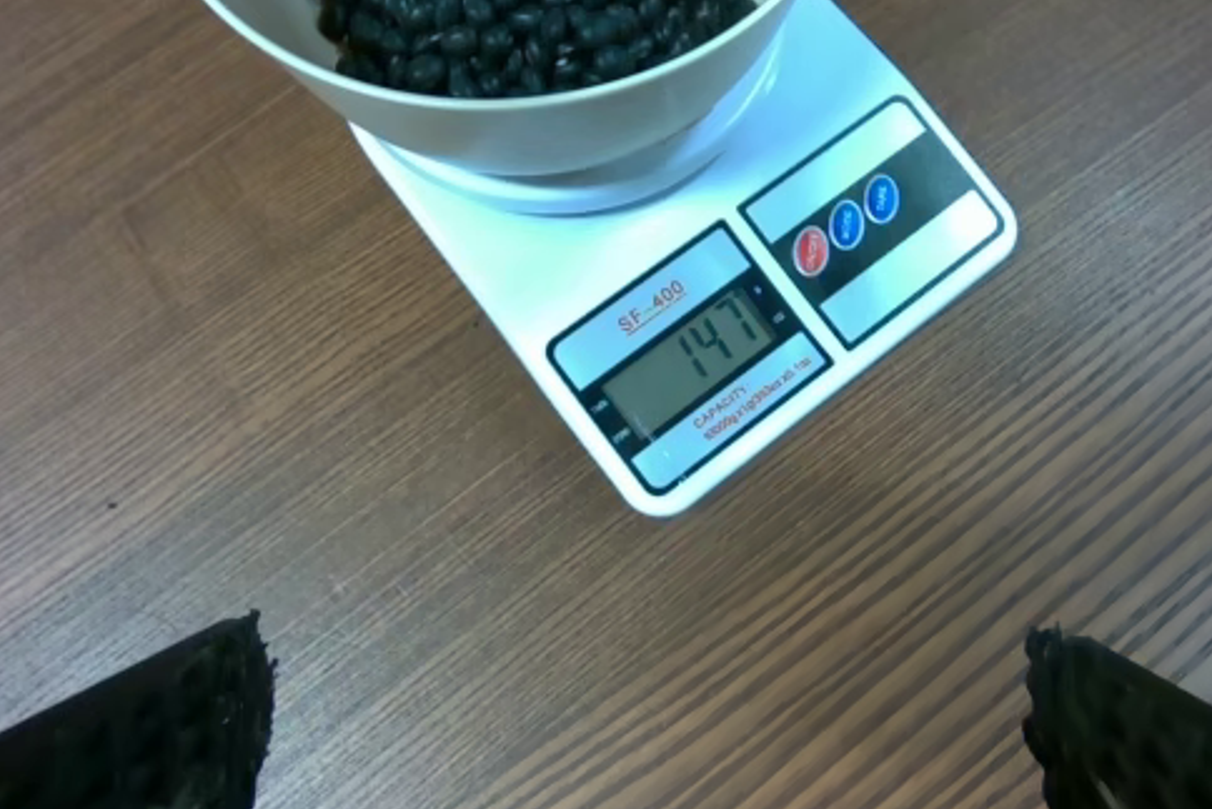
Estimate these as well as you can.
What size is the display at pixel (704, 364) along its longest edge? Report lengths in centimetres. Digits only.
5.1
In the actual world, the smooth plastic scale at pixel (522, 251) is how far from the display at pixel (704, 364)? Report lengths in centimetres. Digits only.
6.4
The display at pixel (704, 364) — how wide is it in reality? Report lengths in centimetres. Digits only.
2.0
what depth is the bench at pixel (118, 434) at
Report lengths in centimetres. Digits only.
25.2
